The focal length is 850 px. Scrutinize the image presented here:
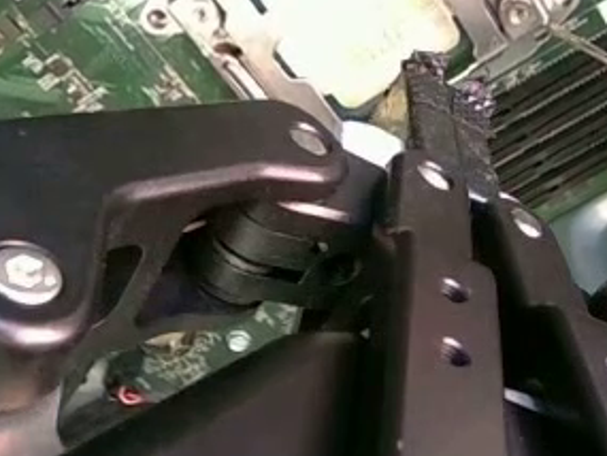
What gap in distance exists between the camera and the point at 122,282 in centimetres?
9.7

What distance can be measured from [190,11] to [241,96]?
2.8cm

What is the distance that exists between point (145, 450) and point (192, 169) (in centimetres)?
3.8

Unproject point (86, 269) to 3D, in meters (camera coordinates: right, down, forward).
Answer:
(-0.019, 0.004, 0.077)

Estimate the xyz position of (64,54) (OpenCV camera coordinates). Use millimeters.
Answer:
(-66, -48, 236)

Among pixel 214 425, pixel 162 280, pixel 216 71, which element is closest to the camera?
pixel 214 425

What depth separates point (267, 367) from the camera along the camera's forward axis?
0.082 meters

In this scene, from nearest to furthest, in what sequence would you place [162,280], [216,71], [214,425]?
[214,425] < [162,280] < [216,71]

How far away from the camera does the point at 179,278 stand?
0.109 m

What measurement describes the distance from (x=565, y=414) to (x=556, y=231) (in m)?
0.175

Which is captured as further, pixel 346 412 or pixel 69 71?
pixel 69 71

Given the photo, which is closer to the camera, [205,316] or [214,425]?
[214,425]

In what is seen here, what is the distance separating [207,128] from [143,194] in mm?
18

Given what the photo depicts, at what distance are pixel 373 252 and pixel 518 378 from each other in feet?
0.076

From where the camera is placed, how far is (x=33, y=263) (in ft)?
0.244

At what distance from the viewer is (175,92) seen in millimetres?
241

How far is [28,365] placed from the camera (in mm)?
70

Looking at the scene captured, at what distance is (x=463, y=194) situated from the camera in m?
0.120

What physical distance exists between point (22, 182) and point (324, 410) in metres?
0.036

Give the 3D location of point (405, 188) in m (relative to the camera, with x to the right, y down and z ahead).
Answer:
(0.014, -0.005, 0.114)

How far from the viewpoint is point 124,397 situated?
0.925 feet

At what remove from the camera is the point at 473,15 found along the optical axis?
0.215 m

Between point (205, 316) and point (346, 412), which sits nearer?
point (346, 412)
